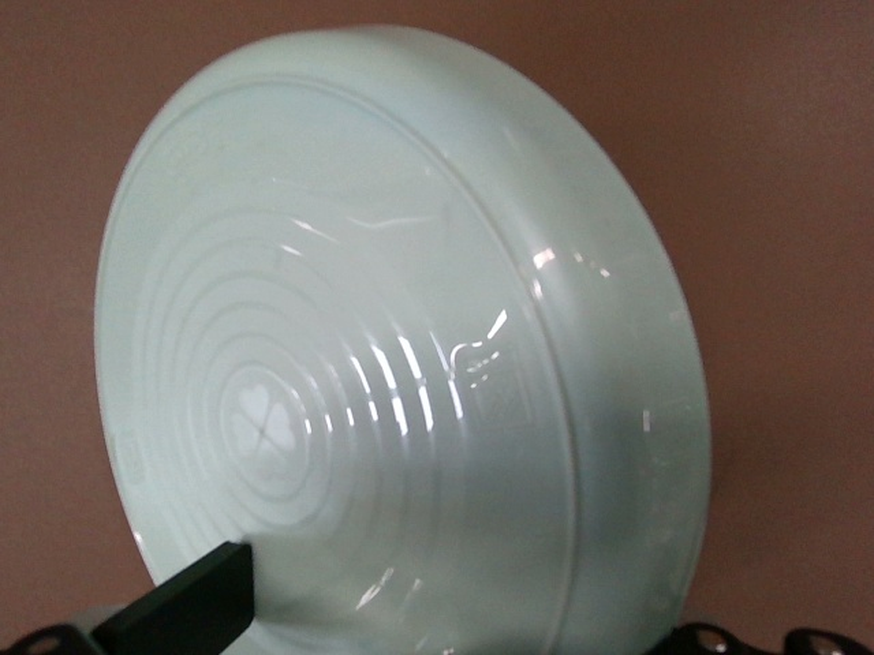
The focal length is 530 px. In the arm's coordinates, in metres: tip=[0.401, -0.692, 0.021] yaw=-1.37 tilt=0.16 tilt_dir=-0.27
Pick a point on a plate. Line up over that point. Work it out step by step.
Plate: pixel (399, 362)
Going straight down, the gripper lands at: (408, 533)
Gap right in the image: about 0.000 m
Gap up in the image: about 0.053 m
Image right, in the arm's axes = (cos(yaw), sin(yaw)) = (cos(-1.37), sin(-1.37)) = (0.199, -0.980)
Image up, in the arm's axes = (-sin(yaw), cos(yaw)) = (0.980, 0.199)
Move = gap right * image right + gap up * image up = 0.000 * (0.199, -0.980) + 0.053 * (0.980, 0.199) = (0.052, 0.011) m
Target = tip + move = (0.401, -0.692) + (0.052, 0.011) = (0.453, -0.681) m
Length of the move = sqrt(0.052^2 + 0.011^2) = 0.053 m
Already lined up (within 0.02 m)? 0.053 >= 0.02, so no
